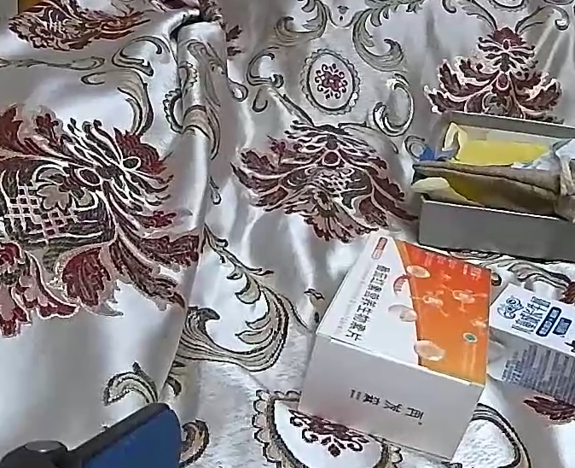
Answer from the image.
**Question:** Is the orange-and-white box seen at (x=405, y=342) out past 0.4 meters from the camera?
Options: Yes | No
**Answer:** No

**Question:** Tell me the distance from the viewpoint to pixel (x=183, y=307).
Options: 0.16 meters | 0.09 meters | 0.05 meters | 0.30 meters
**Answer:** 0.30 meters

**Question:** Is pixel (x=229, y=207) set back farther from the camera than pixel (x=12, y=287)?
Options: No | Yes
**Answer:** Yes

